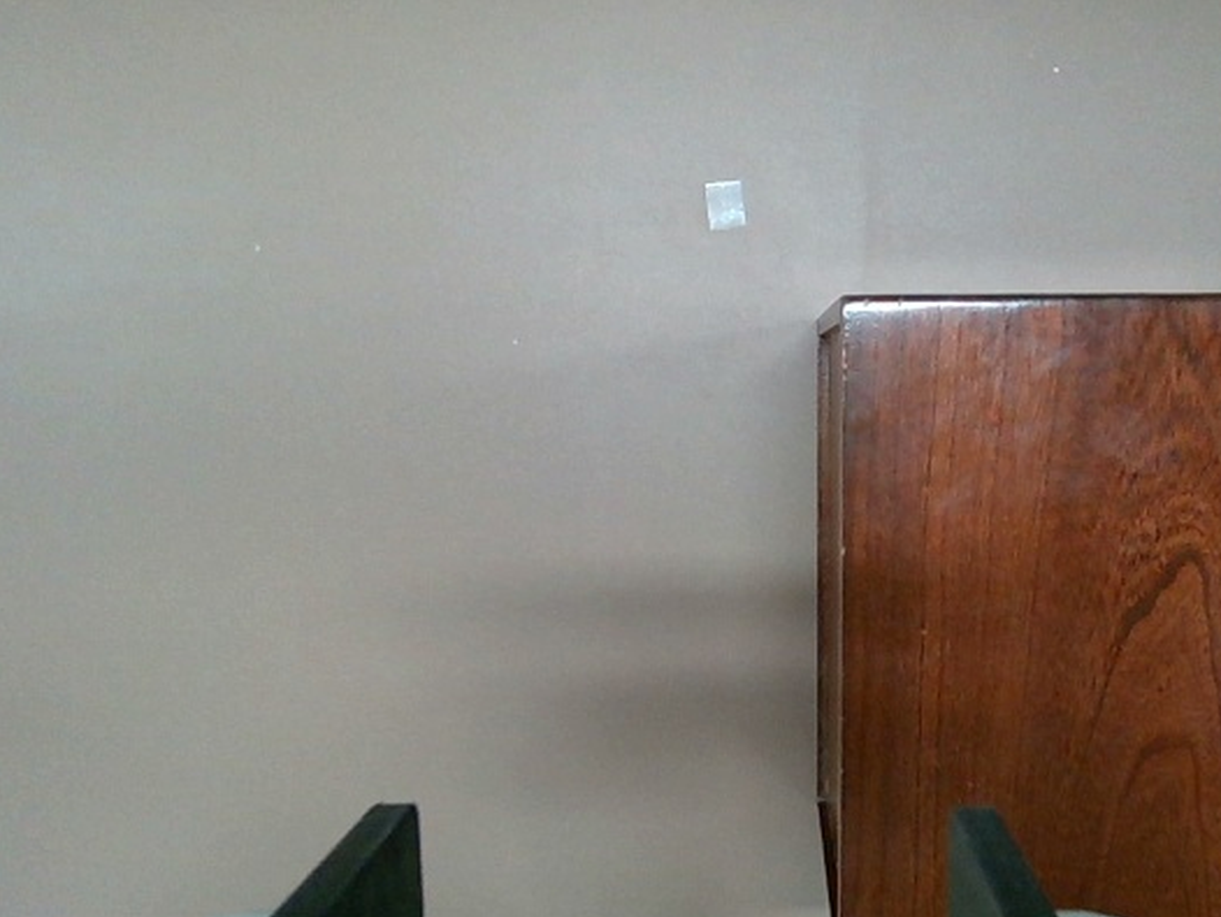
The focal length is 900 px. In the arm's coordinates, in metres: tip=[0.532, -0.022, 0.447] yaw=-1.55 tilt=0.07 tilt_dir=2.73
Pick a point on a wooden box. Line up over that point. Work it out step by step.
Wooden box: pixel (1124, 641)
Where the gripper would land: (748, 476)
Error right in the image ≈ 0.176 m
Error up in the image ≈ -0.050 m
Image right, in the arm's axes = (cos(yaw), sin(yaw)) = (cos(-1.55), sin(-1.55)) = (0.021, -1.000)
Image up, in the arm's axes = (-sin(yaw), cos(yaw)) = (1.000, 0.021)
Move = error right × image right + error up × image up = 0.176 × (0.021, -1.000) + (-0.050) × (1.000, 0.021) = (-0.046, -0.177) m
New position = tip + move = (0.532, -0.022) + (-0.046, -0.177) = (0.486, -0.199) m
Length of the move = √((-0.046)² + (-0.177)²) = 0.183 m
Lined up before the move (within 0.02 m)? 0.183 ≥ 0.02, so no
